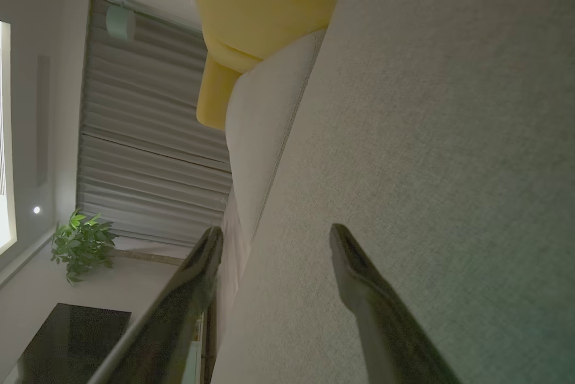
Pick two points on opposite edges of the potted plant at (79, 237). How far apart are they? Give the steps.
Physical size ≈ 68.2 cm
Edge pixels: (70, 216), (92, 268)
Apparent size = √((92 − 70)² + (268 − 216)²) = 56 px
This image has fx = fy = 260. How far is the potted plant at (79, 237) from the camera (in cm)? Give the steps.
Depth = focal length × physical size / apparent size = 260 × 68.2 / 56 = 316.6 cm
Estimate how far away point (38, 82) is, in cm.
278.2
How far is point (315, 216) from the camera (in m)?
0.24
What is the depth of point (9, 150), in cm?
254.0
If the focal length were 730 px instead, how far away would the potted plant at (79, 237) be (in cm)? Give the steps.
Depth = focal length × physical size / apparent size = 730 × 68.2 / 56 = 889.0 cm
